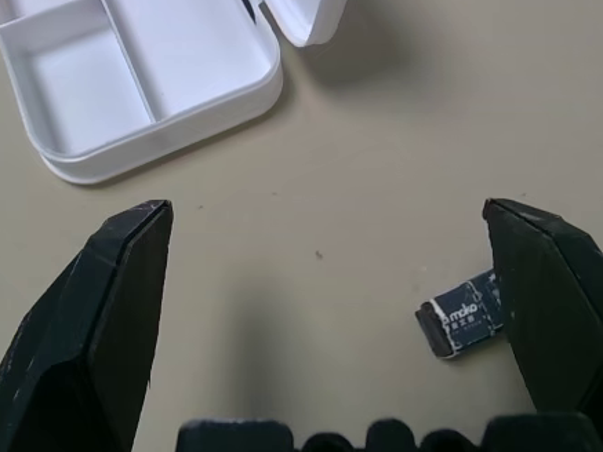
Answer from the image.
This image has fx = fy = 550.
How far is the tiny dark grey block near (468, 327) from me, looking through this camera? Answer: 0.150 m.
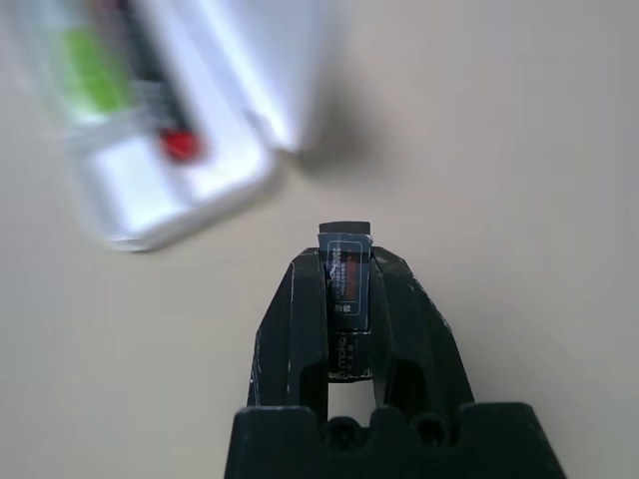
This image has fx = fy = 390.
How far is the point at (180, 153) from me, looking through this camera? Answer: 0.189 m.
